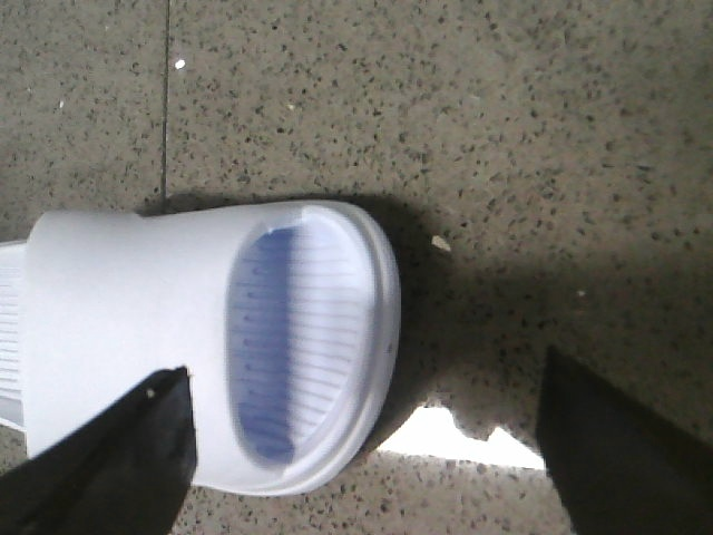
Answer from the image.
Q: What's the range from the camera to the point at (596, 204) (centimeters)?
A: 16 centimeters.
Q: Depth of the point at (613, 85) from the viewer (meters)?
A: 0.16 meters.
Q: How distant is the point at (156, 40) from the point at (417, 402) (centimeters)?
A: 20 centimeters.
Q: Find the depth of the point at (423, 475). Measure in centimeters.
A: 18 centimeters.
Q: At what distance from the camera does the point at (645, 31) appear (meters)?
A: 0.16 meters.
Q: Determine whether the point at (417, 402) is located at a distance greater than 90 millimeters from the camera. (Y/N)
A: Y.
